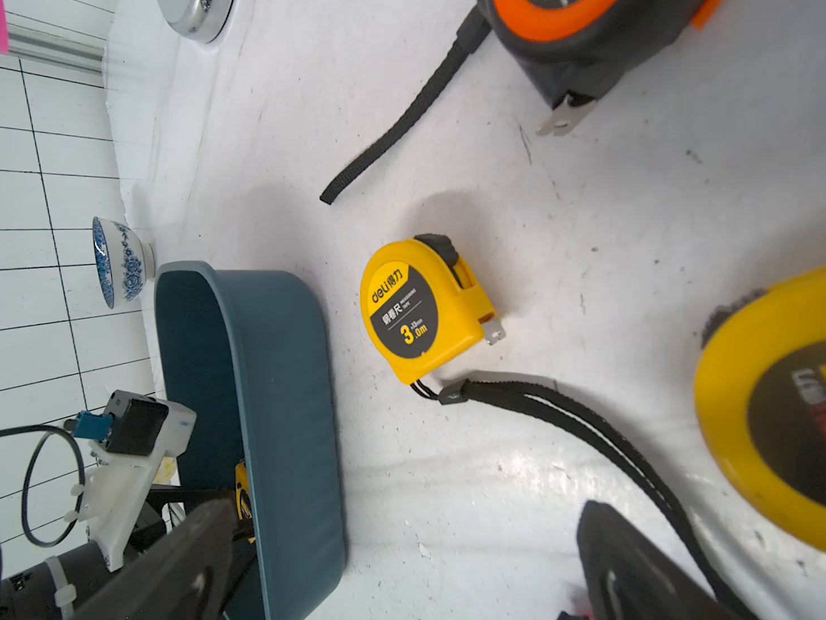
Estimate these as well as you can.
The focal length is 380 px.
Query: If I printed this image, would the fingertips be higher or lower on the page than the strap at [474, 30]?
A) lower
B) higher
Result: A
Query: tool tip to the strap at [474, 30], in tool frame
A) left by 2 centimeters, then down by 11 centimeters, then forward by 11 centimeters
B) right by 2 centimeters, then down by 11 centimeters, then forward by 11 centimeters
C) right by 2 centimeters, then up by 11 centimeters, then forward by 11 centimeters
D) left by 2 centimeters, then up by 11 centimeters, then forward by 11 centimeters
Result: C
